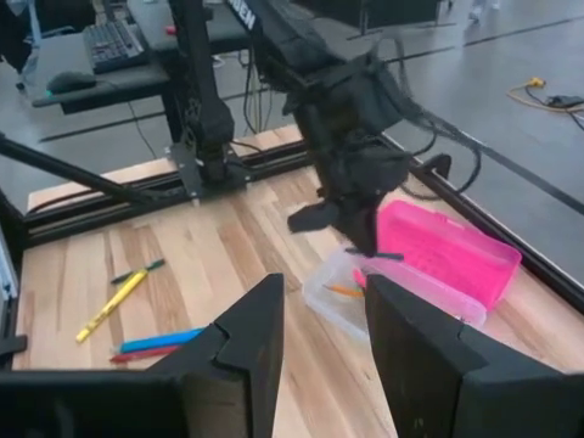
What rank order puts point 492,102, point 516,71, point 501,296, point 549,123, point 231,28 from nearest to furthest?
point 501,296
point 231,28
point 549,123
point 492,102
point 516,71

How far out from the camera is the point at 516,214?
2.013 meters

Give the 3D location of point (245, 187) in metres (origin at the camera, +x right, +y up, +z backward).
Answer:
(-0.093, 0.062, -0.786)

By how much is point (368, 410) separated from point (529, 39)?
4.606 meters

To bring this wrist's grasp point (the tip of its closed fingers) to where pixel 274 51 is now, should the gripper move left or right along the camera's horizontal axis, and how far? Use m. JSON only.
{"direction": "left", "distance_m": 0.029}

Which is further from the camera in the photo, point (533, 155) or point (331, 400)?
point (533, 155)

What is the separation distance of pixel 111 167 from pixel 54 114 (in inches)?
43.32

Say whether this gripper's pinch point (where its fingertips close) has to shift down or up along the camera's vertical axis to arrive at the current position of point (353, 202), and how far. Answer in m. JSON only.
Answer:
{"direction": "up", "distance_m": 0.039}

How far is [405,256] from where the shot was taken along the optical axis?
0.627m

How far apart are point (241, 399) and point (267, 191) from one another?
72.5 centimetres

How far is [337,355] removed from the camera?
0.505m

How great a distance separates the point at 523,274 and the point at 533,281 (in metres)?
0.016

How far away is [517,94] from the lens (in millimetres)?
3030

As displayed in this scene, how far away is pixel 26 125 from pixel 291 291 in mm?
3250

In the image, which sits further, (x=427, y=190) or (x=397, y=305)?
(x=427, y=190)

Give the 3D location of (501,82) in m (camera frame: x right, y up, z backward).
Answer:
(1.706, 1.114, -3.221)

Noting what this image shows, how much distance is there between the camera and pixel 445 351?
0.213 ft

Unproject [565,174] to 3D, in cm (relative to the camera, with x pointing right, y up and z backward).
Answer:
(155.5, 25.3, -225.2)

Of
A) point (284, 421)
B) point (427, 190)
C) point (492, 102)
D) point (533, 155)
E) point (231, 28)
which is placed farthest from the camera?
point (492, 102)

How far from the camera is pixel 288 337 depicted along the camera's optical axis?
529mm

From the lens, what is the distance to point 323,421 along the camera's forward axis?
1.459ft

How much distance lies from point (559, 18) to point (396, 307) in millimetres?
5627

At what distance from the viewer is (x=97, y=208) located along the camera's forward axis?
0.739m

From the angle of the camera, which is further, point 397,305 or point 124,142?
point 124,142

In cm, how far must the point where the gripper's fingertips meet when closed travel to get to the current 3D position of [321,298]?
47.0

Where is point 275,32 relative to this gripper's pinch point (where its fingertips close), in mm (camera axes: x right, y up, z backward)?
(-27, 224, -325)

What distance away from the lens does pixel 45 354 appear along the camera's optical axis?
523 millimetres
